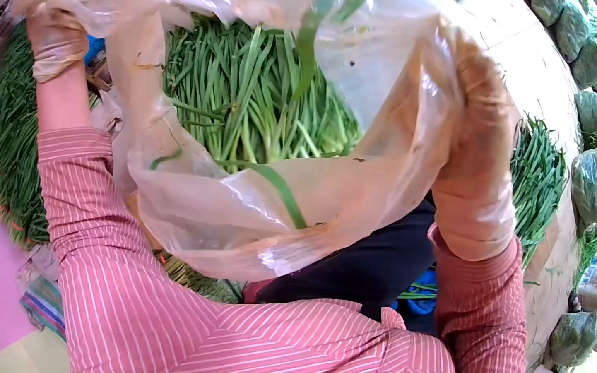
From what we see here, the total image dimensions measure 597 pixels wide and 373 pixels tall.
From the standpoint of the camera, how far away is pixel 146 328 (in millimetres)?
142

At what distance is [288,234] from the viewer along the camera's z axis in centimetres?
18.2

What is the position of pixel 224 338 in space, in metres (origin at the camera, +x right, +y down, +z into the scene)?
(-0.058, 0.120, 0.168)

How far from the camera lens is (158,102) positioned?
26.5 cm

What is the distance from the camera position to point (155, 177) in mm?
202

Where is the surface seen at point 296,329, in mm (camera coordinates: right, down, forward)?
(-1, 126, 200)

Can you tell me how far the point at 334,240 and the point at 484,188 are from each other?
0.107m

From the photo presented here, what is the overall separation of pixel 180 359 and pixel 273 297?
0.891 feet

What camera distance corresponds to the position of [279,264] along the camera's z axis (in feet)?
0.591

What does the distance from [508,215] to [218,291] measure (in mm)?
726

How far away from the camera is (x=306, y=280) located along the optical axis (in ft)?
1.237

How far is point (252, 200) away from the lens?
0.180m

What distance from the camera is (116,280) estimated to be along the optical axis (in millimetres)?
161

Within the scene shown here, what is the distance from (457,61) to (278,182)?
0.447ft

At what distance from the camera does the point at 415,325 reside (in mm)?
373

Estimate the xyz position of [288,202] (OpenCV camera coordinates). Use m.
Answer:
(-0.007, 0.011, 0.178)
